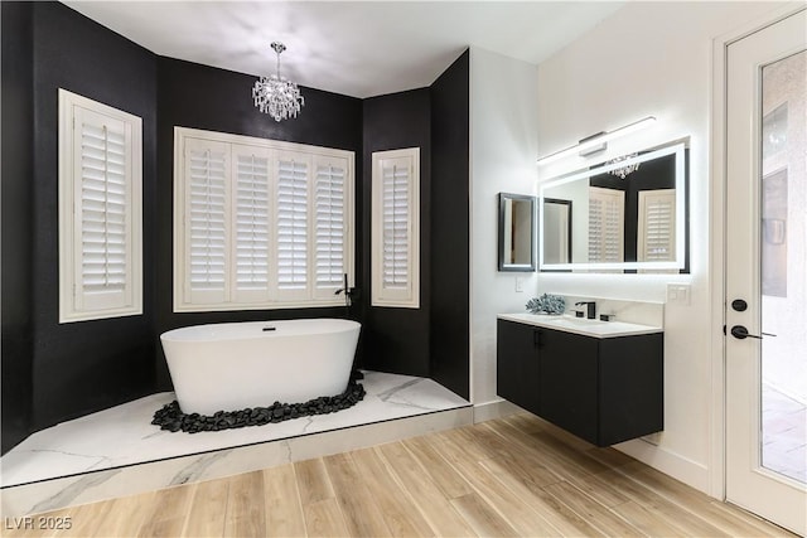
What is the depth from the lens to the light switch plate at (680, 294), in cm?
210.4
